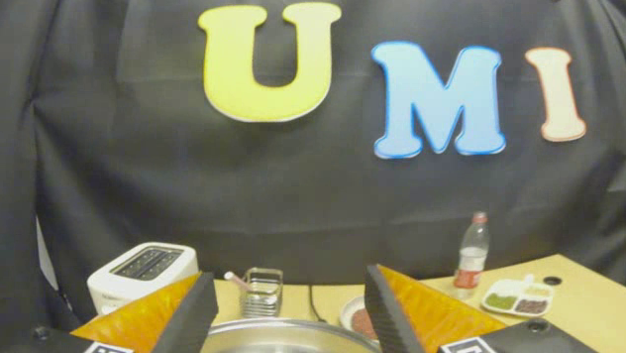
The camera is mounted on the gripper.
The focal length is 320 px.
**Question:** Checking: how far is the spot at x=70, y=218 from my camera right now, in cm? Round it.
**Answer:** Approximately 68 centimeters.

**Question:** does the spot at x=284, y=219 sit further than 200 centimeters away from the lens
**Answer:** No.

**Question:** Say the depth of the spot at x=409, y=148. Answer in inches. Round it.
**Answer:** Close to 30 inches.

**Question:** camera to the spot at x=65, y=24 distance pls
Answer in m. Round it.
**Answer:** The depth is 0.65 meters.

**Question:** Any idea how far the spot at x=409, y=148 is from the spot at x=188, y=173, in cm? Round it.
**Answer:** I'd say 55 centimeters.

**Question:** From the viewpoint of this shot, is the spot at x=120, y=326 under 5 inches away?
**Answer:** Yes.

